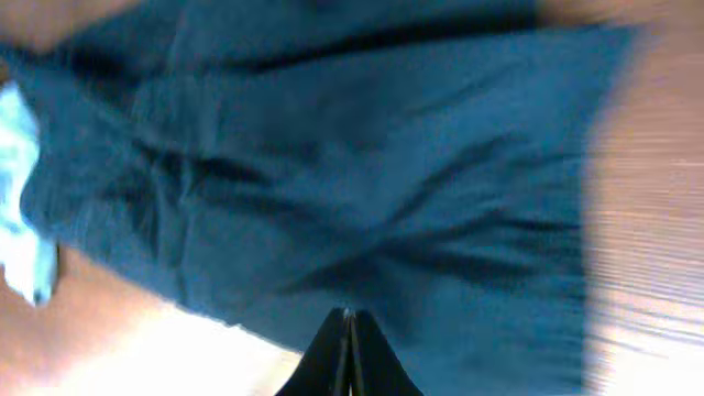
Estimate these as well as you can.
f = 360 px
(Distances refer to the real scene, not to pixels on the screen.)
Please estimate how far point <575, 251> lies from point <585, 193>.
3.1 centimetres

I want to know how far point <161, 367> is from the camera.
35.4 centimetres

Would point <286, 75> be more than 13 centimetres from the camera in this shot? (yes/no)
Yes

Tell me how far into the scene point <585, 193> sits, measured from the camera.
18.3 centimetres

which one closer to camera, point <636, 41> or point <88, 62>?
Point <636, 41>

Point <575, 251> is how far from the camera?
18.6 centimetres

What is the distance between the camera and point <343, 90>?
23.3 centimetres

